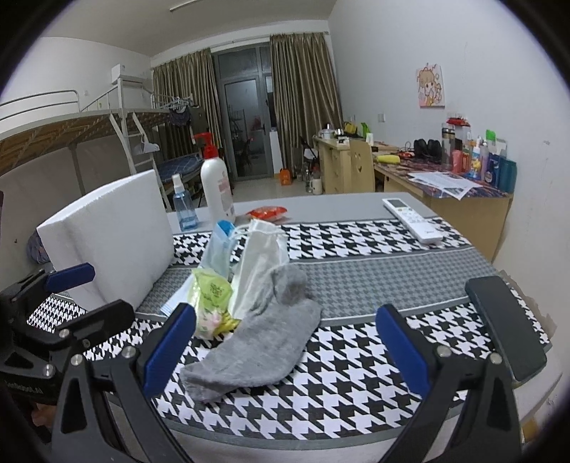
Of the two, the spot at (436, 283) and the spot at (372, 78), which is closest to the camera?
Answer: the spot at (436, 283)
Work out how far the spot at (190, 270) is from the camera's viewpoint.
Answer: about 32.7 cm
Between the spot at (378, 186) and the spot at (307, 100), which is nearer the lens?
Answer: the spot at (378, 186)
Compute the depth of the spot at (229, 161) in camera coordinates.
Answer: about 381.3 cm
